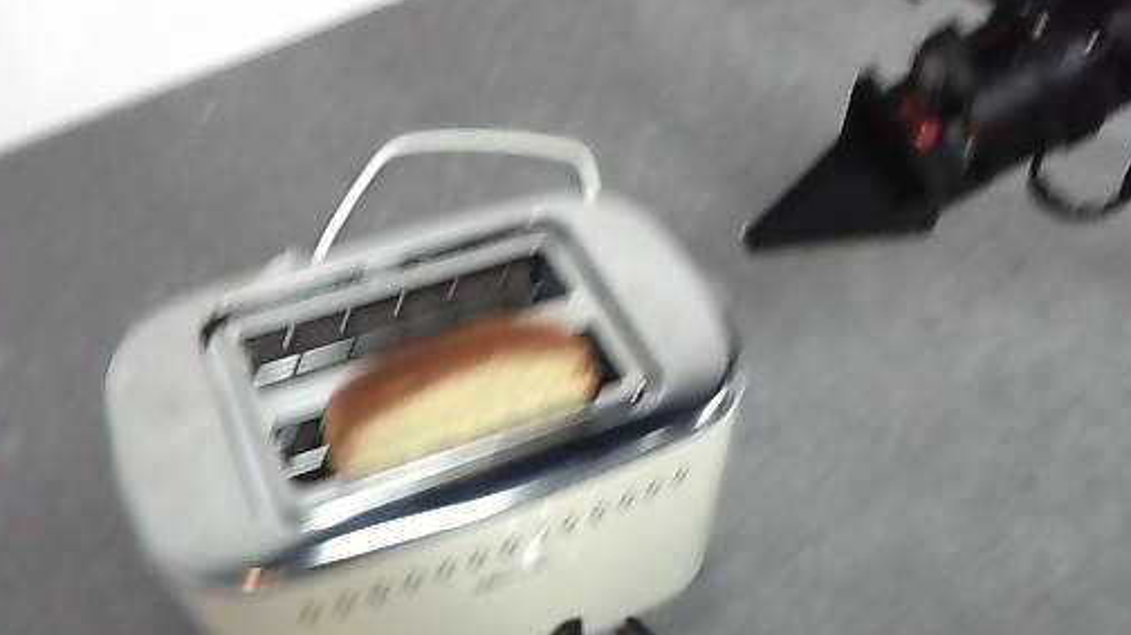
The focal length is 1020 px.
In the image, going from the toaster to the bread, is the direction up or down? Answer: up
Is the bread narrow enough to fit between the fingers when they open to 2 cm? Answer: no
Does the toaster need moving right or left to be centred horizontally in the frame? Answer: right
